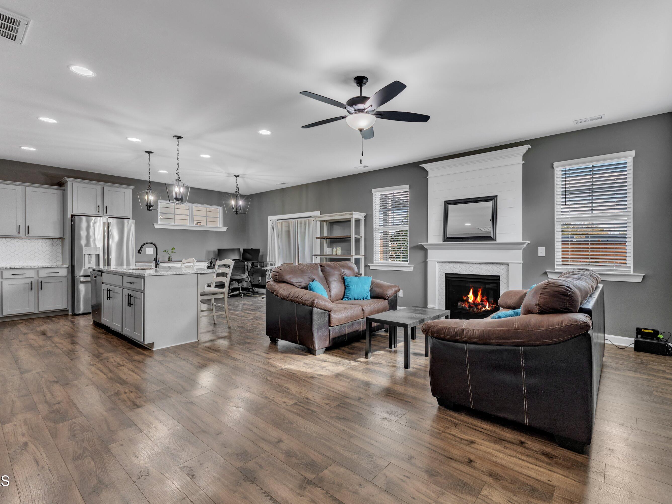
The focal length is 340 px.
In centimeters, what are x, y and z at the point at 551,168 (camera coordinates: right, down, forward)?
(292, -113, 450)

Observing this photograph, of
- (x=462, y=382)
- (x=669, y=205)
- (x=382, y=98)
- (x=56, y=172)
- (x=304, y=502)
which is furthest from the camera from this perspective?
(x=56, y=172)

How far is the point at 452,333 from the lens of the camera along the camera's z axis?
222 centimetres

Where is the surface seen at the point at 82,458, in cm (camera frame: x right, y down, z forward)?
(-136, 111, 190)

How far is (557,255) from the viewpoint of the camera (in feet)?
14.7

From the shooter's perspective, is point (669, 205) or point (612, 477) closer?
point (612, 477)

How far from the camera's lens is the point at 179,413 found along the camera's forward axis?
7.91 feet

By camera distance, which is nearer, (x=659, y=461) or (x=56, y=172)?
(x=659, y=461)

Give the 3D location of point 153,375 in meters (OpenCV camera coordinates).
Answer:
(-1.64, 1.11, 3.16)

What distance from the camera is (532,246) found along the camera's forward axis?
467 cm

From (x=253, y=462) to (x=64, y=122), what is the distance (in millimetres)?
4630

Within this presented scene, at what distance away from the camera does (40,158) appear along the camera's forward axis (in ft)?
19.7

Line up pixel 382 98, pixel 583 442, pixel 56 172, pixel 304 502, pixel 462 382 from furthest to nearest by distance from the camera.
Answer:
pixel 56 172 > pixel 382 98 > pixel 462 382 > pixel 583 442 > pixel 304 502

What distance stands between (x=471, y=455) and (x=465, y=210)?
13.5ft

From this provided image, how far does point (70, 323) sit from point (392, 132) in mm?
5652

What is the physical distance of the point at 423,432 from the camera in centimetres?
208

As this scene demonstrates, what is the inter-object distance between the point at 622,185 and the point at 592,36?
238 centimetres

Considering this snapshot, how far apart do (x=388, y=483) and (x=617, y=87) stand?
3.94 meters

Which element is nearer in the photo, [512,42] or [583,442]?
[583,442]

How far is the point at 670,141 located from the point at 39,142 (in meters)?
8.14

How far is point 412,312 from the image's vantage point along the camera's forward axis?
373 cm

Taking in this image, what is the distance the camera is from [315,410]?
241 centimetres

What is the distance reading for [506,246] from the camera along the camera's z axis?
4.84 meters
